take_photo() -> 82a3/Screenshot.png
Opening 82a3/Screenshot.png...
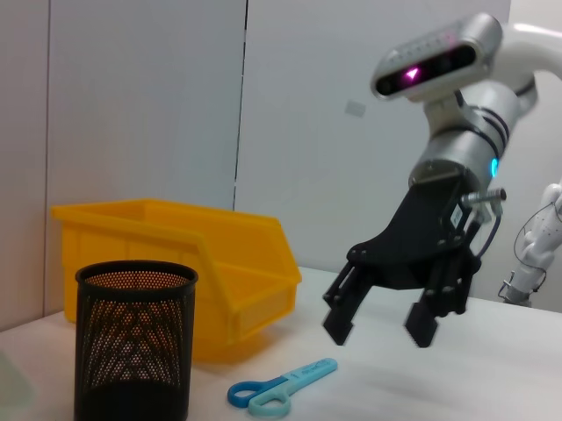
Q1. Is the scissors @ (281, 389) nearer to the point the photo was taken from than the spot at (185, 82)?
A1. Yes.

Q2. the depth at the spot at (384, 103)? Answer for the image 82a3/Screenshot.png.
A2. Estimated at 82.5 cm.

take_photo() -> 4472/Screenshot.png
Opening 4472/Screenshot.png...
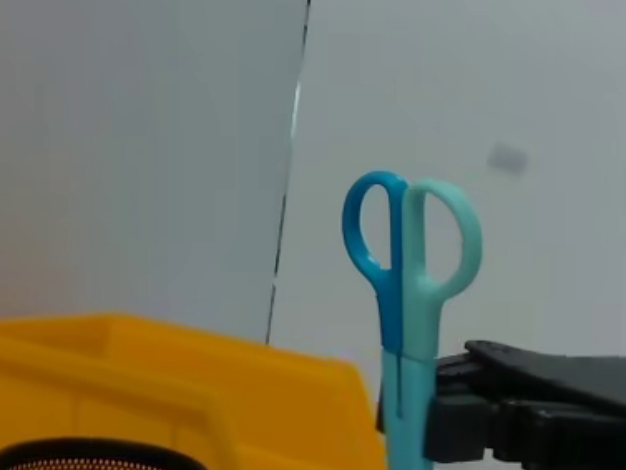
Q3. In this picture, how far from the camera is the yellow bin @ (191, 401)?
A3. 46.7 cm from the camera.

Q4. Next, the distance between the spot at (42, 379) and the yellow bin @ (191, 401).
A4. Straight line: 9.7 cm.

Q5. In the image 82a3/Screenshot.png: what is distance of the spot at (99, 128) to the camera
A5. Looks like 61.8 cm.

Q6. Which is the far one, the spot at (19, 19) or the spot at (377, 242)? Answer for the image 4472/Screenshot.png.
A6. the spot at (377, 242)

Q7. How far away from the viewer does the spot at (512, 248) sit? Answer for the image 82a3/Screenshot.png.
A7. Around 228.1 cm.

